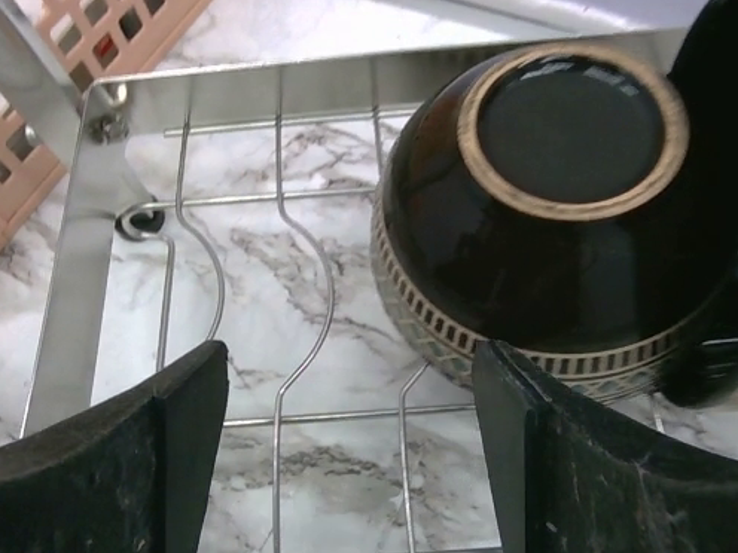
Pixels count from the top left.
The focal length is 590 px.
Depth reading at pixel (691,216)?
Answer: It's roughly 0.139 m from the lens.
Please identify which of pixel (264,382) and pixel (585,89) is nearest the camera.
Answer: The closer one is pixel (585,89).
What distance separates the dark brown bowl at pixel (555,216) from the camera?
Answer: The dark brown bowl at pixel (555,216) sits about 0.134 m away.
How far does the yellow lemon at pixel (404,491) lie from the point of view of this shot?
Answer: I don't see the yellow lemon anywhere in the frame.
